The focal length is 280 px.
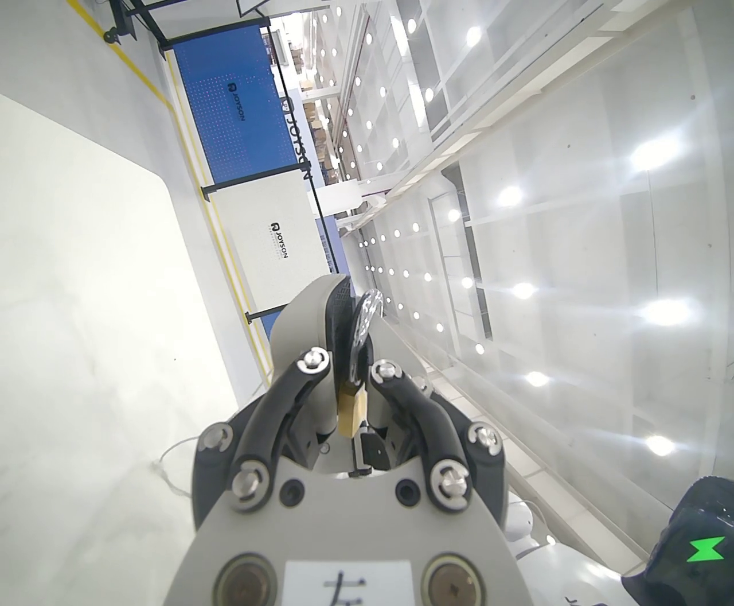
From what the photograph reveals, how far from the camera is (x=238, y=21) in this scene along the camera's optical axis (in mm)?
2540

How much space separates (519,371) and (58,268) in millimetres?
7093

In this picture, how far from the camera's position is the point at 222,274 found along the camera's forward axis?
290.2cm

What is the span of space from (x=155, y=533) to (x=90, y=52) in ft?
7.866

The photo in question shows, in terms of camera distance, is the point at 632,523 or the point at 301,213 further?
the point at 632,523

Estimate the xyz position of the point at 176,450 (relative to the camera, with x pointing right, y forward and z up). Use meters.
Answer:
(-0.263, 0.385, -0.213)

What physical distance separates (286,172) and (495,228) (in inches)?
166.21

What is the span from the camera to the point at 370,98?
6971 millimetres

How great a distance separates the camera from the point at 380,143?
7.360m

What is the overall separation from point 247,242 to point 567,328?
17.314ft

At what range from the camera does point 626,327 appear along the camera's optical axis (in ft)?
12.445

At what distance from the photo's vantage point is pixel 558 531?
5.226m

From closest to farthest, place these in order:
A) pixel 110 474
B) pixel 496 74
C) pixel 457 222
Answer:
1. pixel 110 474
2. pixel 496 74
3. pixel 457 222

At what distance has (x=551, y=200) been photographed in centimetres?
415.8

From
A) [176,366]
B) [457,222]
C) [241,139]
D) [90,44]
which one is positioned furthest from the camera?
[457,222]

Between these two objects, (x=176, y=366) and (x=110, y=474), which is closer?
(x=110, y=474)

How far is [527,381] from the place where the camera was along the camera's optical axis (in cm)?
584.1

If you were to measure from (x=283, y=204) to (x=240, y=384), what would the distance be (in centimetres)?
194.7

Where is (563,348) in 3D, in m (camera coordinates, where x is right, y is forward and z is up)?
(3.744, 4.829, -0.800)

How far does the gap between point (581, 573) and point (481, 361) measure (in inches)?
289.45

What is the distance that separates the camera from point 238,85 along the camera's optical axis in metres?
2.731

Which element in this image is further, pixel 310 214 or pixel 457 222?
pixel 457 222

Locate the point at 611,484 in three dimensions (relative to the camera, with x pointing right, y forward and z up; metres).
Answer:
(4.774, 4.693, -3.384)
